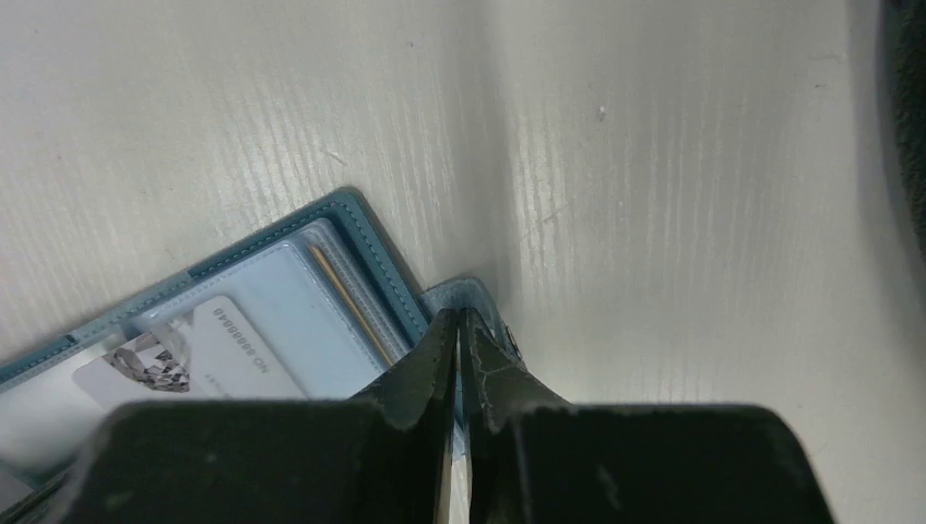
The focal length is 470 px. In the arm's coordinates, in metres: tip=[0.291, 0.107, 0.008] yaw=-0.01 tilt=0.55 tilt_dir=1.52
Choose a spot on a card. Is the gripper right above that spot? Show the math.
Card: pixel (201, 357)
Going straight down, the gripper lands at: (455, 312)
Error right in the image ≈ -0.076 m
Error up in the image ≈ -0.006 m
Image right, in the arm's axes = (cos(yaw), sin(yaw)) = (cos(-0.01), sin(-0.01)) = (1.000, -0.010)
Image up, in the arm's axes = (-sin(yaw), cos(yaw)) = (0.010, 1.000)
Move = error right × image right + error up × image up = -0.076 × (1.000, -0.010) + (-0.006) × (0.010, 1.000) = (-0.076, -0.005) m
Goal = tip + move = (0.291, 0.107) + (-0.076, -0.005) = (0.215, 0.102) m
Length of the move = √((-0.076)² + (-0.005)²) = 0.076 m
Lined up (within 0.02 m)? 0.076 ≥ 0.02, so no
